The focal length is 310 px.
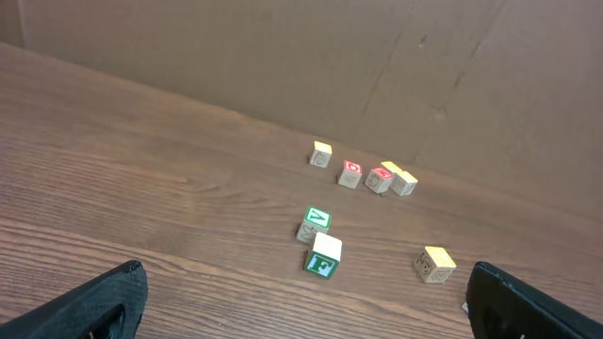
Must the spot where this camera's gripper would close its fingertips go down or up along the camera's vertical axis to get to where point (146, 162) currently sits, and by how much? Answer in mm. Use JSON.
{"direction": "up", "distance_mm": 44}

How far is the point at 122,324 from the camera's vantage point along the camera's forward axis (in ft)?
0.264

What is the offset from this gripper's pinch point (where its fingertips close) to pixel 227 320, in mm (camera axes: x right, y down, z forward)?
(-60, 89, 153)

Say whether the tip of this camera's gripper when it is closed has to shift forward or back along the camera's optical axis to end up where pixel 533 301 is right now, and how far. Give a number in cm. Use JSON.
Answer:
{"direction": "back", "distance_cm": 2.8}

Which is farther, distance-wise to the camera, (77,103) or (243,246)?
(77,103)

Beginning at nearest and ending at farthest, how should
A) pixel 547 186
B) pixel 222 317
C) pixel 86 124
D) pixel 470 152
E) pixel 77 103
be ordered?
pixel 222 317, pixel 86 124, pixel 77 103, pixel 470 152, pixel 547 186

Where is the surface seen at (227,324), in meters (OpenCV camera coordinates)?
(-0.060, 0.125, 0.246)

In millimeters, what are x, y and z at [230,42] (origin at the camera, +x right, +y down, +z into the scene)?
(-128, -226, 541)

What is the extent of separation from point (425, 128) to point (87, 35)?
2.154ft

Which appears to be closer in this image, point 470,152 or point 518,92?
point 518,92

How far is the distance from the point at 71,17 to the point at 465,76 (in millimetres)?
713

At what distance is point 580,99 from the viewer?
586 millimetres

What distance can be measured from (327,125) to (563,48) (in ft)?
1.448

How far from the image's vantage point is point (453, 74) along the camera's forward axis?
0.564 metres

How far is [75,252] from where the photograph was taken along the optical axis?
25.5cm

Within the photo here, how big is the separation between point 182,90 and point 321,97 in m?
0.269

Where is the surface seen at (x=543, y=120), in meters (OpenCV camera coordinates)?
(0.482, -0.101, 0.607)

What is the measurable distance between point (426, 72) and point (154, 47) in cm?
49.7

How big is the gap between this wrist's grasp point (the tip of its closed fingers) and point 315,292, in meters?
0.221

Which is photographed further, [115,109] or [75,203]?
[115,109]

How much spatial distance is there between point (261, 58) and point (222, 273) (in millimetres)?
402

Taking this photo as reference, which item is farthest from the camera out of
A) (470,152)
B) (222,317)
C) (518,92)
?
(470,152)

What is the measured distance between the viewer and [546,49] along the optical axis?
1.773ft

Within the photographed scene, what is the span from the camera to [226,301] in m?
0.262

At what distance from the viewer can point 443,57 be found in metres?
0.548

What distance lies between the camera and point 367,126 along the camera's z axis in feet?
2.024

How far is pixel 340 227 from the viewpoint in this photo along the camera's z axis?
39.7 cm
